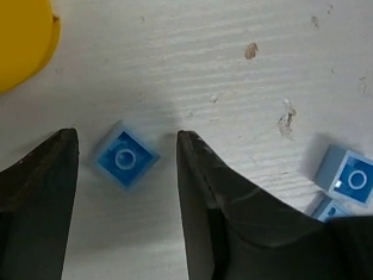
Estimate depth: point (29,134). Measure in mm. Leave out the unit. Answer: 149
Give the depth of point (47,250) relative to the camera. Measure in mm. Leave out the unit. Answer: 105
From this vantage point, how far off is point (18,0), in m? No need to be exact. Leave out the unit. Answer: 0.11
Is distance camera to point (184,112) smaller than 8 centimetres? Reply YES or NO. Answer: NO
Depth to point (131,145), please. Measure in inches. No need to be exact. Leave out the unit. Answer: 6
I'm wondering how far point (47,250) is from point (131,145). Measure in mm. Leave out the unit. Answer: 53
